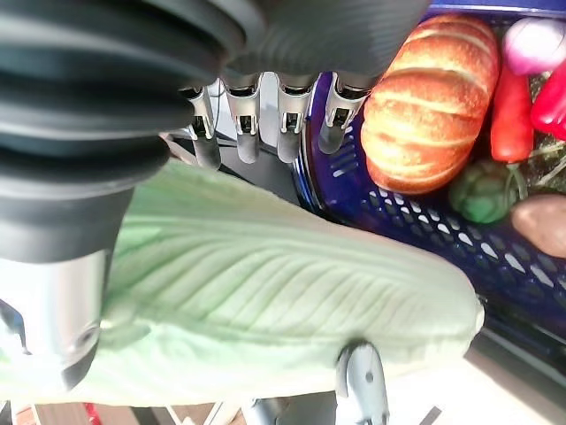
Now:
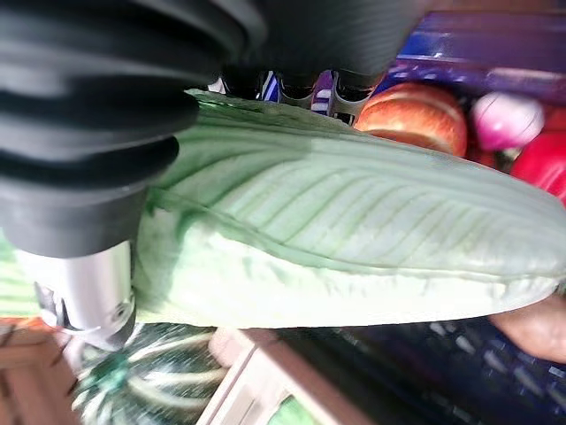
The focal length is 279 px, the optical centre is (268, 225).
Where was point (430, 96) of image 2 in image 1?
[460, 30]
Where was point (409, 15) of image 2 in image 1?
on the gripper
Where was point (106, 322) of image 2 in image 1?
on the gripper
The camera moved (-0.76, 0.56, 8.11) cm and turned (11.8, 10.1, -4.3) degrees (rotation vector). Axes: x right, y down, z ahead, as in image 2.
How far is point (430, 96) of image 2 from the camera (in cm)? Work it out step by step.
In image 1: (460, 30)
Lens distortion: small
With the camera's turn undone = (460, 30) rotated by (-11.8, -10.1, 4.3) degrees = (389, 129)
Parallax in x = 389 − 430 = -41 px
Pixels from centre = 389 − 268 = 121 px
Depth = (focal length × move right − pixels from centre × move ahead) ÷ parallax = (279 × (-0.76) − 121 × 8.11) ÷ (-41) = (-212.04 − 981.31) ÷ (-41) = -1193.35 ÷ (-41) = 29.1 cm
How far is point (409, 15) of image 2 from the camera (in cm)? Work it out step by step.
In image 1: it moves with the camera, so can't triangulate
Depth by eye ≈ 7.0 cm
